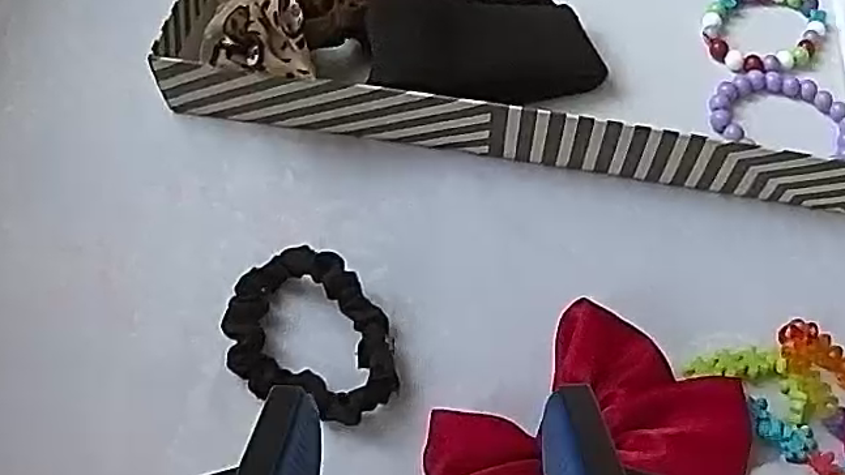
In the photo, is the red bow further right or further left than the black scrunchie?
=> right
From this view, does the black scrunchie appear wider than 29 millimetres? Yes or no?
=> yes
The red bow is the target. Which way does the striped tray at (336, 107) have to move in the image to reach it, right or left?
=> right
